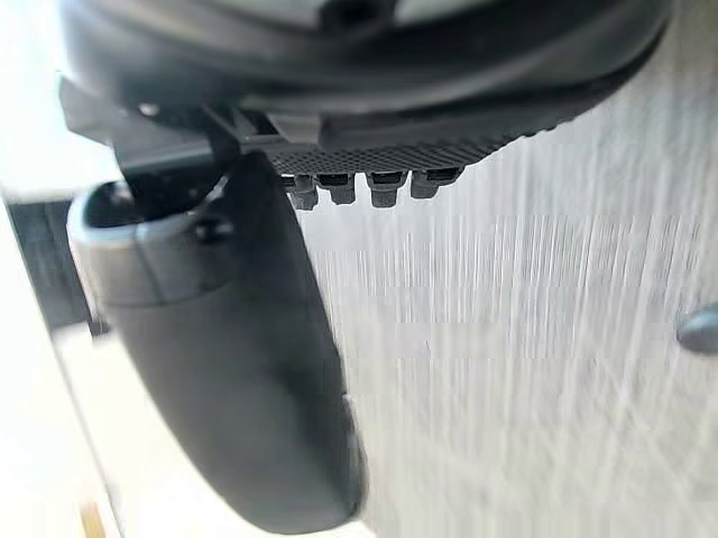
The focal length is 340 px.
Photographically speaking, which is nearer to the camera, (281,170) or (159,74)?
(159,74)

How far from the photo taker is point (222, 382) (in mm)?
53

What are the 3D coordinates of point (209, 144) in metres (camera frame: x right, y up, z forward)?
(-0.024, 0.021, 0.053)

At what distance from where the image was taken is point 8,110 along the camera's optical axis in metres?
1.15

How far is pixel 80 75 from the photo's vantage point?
46mm

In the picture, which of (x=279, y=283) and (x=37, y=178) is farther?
(x=37, y=178)

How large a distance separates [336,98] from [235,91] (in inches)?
0.57

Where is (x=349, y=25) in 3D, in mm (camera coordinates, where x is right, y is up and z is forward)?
(-2, 31, 42)

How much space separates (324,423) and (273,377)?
1.6 centimetres

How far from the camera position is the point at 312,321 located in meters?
0.06

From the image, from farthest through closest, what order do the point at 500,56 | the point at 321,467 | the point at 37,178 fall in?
1. the point at 37,178
2. the point at 321,467
3. the point at 500,56

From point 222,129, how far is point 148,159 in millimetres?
13

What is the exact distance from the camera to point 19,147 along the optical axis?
1.17 meters

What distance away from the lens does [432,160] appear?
0.08 meters

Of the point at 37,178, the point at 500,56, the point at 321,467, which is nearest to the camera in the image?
the point at 500,56

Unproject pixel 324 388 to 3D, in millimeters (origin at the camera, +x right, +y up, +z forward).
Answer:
(-7, -21, 63)

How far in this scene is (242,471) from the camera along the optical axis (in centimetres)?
5.9

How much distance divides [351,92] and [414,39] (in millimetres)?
11

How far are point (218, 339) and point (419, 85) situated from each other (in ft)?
0.15

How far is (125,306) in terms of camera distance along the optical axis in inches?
1.87

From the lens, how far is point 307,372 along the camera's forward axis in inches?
2.36

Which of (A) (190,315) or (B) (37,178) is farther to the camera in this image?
(B) (37,178)

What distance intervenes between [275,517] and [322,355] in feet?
0.10
